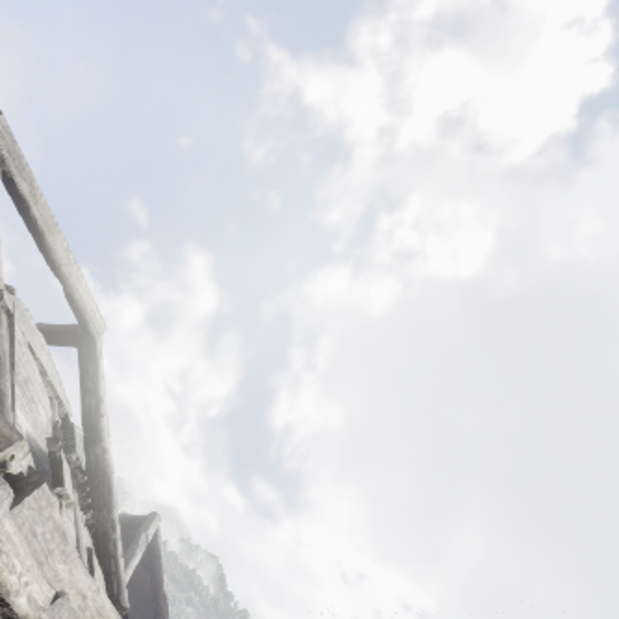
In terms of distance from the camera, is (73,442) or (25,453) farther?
(73,442)

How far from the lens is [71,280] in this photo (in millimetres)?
11167

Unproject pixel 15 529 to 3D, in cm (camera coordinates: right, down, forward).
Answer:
(-280, 199, 627)

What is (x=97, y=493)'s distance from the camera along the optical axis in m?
10.4

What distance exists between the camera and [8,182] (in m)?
9.35

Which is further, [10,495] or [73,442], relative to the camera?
[73,442]

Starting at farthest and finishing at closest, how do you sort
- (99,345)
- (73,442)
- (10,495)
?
(99,345)
(73,442)
(10,495)

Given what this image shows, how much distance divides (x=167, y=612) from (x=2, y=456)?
14.0m

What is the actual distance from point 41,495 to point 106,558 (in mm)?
3938

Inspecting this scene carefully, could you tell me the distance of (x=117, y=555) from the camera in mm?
9955

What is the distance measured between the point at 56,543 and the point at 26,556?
45 cm

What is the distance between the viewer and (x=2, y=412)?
20.4 feet

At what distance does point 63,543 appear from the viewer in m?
7.17

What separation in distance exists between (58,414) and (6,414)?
9.92ft

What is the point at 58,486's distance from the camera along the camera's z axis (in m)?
7.01

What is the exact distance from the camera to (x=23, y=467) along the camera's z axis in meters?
6.23

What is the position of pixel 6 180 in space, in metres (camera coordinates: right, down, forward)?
(-4.73, -2.11, 9.33)

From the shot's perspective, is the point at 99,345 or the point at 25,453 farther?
the point at 99,345

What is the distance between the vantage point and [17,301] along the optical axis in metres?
7.38

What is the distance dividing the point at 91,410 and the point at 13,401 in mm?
5075

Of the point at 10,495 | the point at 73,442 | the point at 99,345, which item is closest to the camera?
the point at 10,495

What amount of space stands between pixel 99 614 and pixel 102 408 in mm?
3587

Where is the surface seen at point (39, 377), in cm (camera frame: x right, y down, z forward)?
(-340, 74, 795)
